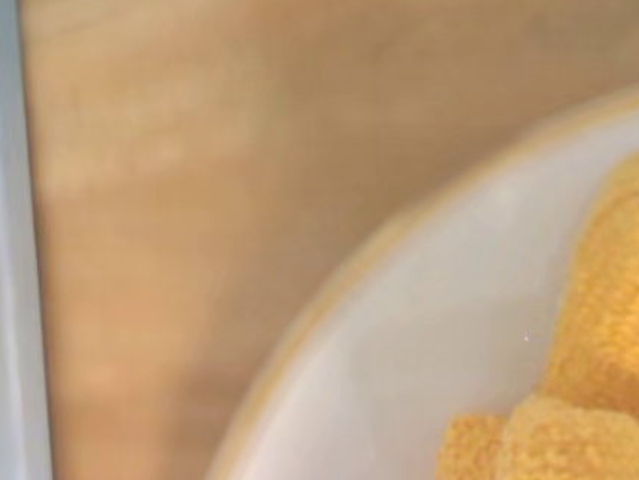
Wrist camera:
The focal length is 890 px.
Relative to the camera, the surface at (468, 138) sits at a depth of 8.3 inches.
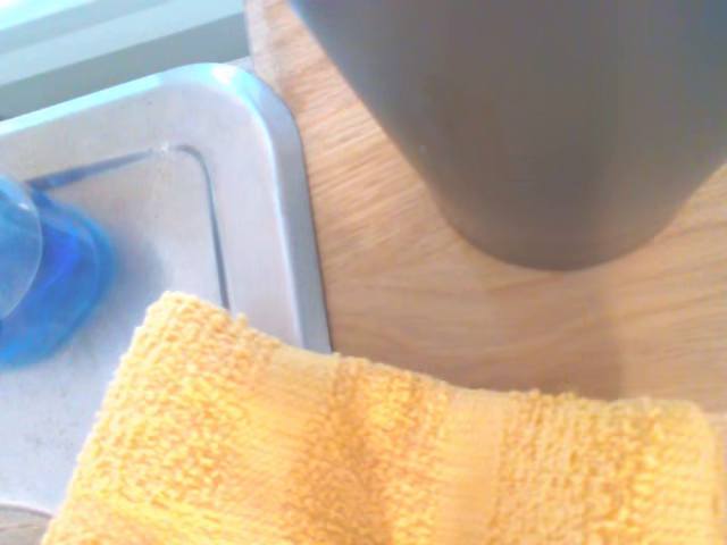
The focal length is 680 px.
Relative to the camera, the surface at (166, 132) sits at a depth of 8.3 inches.
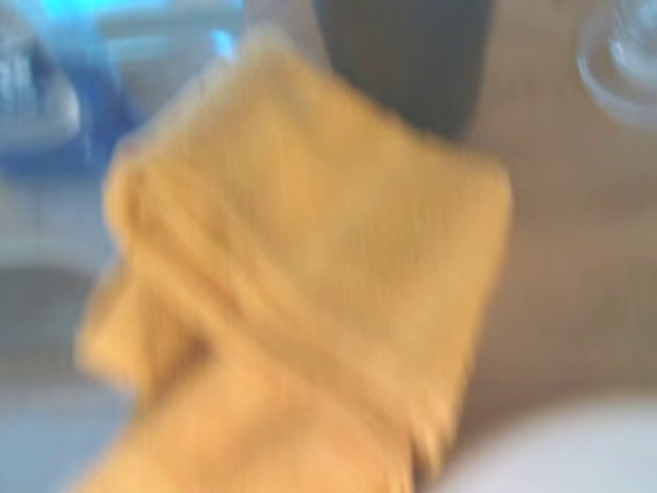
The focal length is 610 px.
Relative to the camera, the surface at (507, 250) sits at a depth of 11.5 inches.
